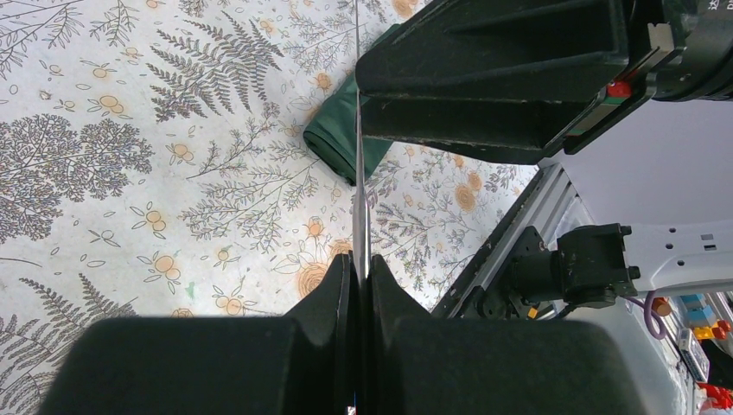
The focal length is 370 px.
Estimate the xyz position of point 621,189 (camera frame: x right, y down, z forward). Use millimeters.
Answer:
(469, -40, 681)

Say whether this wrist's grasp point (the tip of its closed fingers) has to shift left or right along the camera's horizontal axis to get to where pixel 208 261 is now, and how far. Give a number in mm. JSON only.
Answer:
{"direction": "left", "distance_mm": 123}

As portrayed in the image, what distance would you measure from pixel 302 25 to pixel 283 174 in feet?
0.631

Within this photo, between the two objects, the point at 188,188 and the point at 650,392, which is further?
the point at 650,392

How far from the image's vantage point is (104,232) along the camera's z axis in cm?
25.6

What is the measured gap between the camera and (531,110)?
0.519 feet

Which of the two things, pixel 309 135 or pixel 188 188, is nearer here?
pixel 188 188

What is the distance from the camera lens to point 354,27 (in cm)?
47.8

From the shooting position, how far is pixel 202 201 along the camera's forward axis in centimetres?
30.1

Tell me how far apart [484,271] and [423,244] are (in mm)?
109

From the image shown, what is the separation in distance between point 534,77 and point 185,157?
277 millimetres

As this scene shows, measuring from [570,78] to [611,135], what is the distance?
0.659 metres

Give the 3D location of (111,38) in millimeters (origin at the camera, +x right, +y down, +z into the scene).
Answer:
(-207, -139, 296)

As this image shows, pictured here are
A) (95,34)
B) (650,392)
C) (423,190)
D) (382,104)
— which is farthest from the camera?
(650,392)

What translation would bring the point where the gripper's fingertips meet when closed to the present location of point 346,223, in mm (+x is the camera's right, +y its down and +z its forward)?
(-20, -7, 231)

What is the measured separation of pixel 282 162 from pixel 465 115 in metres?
0.237

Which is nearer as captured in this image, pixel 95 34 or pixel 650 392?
pixel 95 34

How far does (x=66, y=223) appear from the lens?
0.245 meters

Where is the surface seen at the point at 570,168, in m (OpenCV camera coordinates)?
(0.392, -0.084, 0.715)

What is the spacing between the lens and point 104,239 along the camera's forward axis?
0.836ft

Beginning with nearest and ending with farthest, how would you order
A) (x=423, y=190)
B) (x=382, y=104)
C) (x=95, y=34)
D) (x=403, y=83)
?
(x=403, y=83), (x=382, y=104), (x=95, y=34), (x=423, y=190)

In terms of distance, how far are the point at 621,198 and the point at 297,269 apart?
647 mm

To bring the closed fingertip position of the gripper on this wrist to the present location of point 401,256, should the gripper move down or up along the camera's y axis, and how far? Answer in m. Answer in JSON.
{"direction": "down", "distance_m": 0.031}

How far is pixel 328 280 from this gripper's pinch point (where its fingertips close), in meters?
0.038

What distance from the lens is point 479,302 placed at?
0.455 metres

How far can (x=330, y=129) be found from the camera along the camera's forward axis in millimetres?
374

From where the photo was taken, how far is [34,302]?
22.5 cm
